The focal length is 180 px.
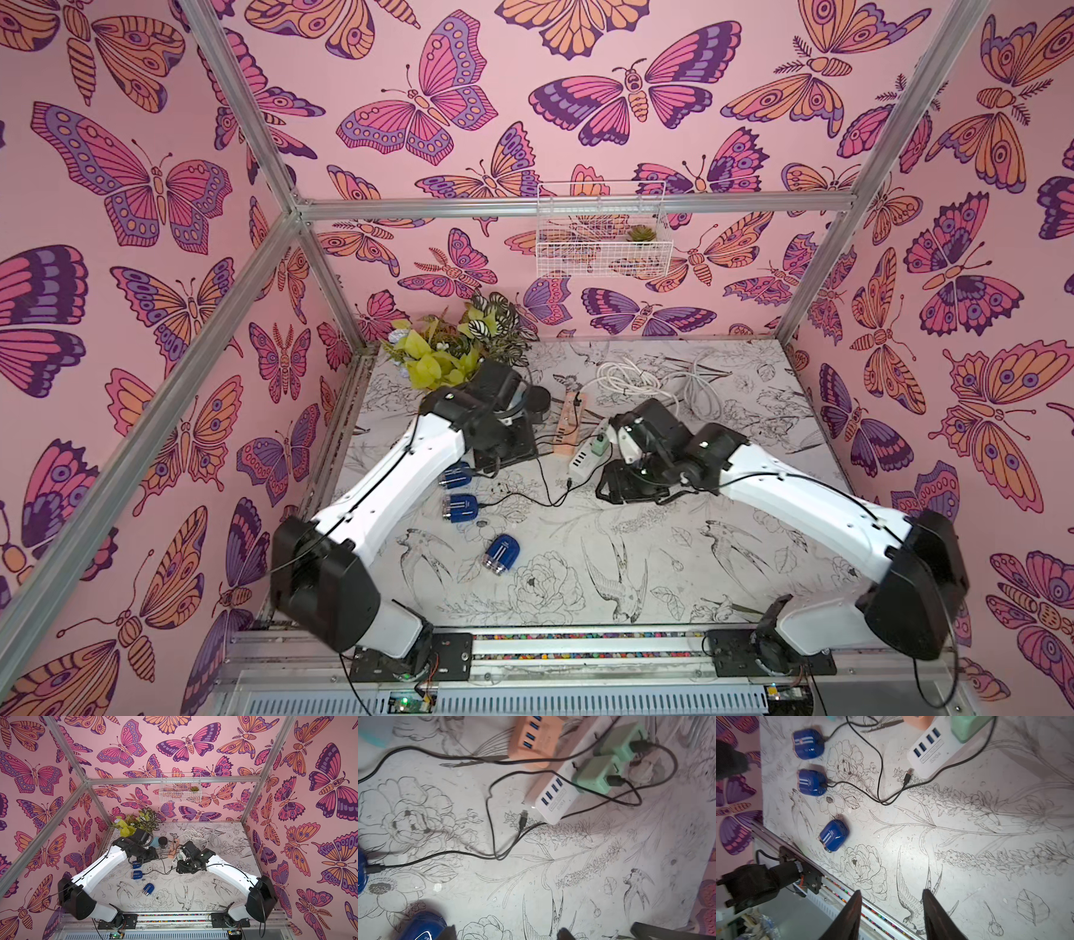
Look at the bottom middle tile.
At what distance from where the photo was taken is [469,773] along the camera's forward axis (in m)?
0.223

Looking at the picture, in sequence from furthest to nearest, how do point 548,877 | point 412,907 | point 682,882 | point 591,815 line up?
point 682,882, point 591,815, point 548,877, point 412,907

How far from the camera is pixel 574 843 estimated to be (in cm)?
33.7

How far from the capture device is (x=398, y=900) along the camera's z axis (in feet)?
0.678

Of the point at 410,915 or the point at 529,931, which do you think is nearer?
the point at 410,915

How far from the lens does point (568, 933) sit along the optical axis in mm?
88

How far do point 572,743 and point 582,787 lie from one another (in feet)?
0.218

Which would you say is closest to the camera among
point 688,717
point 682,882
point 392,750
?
point 392,750

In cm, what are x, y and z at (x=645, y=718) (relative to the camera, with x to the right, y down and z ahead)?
(18.1, -17.7, 35.9)

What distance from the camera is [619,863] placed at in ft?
1.349

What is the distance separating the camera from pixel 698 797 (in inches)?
19.83

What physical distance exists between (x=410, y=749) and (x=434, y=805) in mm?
62

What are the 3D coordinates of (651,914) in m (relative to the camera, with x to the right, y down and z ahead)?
(0.284, 0.208, 0.519)

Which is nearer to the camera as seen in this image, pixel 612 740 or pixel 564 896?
pixel 612 740

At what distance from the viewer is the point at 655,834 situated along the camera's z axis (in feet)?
1.479

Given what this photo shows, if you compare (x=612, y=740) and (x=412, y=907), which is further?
(x=612, y=740)

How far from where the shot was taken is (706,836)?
0.565 m

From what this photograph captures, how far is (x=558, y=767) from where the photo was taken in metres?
0.258

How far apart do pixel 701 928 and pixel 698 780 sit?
17.25 inches

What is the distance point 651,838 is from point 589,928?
0.226 m

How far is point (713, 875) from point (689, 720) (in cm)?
44.5

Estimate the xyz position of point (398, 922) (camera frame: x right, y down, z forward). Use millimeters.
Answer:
(-181, 115, 211)

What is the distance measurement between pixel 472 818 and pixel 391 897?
0.451 ft
